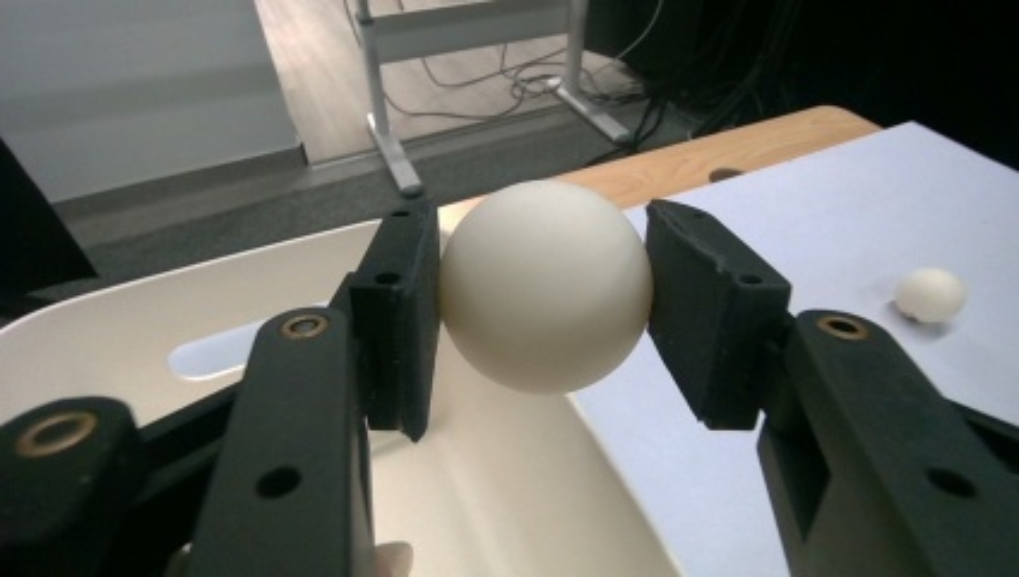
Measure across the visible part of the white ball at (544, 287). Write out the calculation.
Actual span ≈ 4.4 cm
Endpoints: (443, 287), (652, 287)
Span in the image = 652 − 443 = 209 px
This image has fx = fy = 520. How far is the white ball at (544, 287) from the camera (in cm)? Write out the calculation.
Depth = focal length × actual span / span in the image = 520 × 4.4 / 209 = 10.9 cm
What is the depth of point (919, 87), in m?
1.23
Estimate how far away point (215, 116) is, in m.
1.53
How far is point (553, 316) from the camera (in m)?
0.10
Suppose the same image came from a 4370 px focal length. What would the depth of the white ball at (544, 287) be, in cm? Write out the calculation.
Depth = focal length × actual span / span in the image = 4370 × 4.4 / 209 = 92.0 cm
